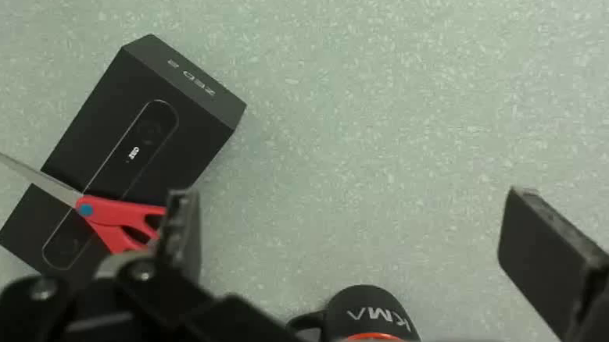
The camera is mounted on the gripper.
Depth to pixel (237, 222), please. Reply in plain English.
It's roughly 52.1 centimeters from the lens.
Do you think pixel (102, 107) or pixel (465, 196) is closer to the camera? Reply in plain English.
Closer: pixel (102, 107)
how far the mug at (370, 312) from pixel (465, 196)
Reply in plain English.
Just about 12.7 centimeters.
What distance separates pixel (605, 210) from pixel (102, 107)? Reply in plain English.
roughly 41.5 centimeters
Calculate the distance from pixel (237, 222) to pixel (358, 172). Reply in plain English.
Around 11.8 centimeters.
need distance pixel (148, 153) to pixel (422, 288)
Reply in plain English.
About 27.4 centimeters apart.
